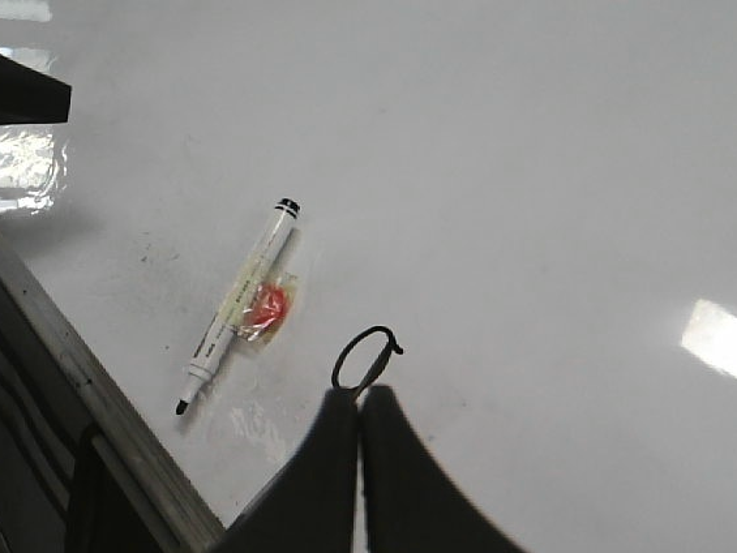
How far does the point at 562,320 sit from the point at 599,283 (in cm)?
2.6

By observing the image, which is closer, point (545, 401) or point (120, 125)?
point (545, 401)

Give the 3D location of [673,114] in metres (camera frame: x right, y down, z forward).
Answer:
(0.166, -0.089, 0.350)

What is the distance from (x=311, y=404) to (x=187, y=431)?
0.074 metres

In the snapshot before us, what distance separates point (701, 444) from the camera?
270mm

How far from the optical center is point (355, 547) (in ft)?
0.263

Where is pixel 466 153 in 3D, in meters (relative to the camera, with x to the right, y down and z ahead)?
(0.060, -0.075, 0.388)

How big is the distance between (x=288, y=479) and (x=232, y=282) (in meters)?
0.329

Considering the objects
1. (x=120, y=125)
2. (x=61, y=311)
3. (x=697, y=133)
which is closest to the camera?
(x=697, y=133)

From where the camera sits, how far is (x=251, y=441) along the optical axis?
0.343 m

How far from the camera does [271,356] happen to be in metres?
0.364

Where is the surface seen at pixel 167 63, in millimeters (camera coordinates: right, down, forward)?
(-173, -184, 547)

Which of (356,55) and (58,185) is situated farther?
(58,185)

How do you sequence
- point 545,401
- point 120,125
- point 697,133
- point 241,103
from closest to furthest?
point 545,401
point 697,133
point 241,103
point 120,125

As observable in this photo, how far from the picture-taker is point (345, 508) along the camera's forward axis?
2.97 inches

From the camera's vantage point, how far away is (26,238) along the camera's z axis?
1.628 ft

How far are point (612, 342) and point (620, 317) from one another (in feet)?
0.044

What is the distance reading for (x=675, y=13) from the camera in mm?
382

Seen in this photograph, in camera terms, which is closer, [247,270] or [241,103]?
[247,270]

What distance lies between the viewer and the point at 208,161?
1.536 feet

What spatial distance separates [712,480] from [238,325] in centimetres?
25.2

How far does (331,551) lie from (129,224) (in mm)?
436

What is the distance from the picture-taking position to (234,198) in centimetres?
43.9
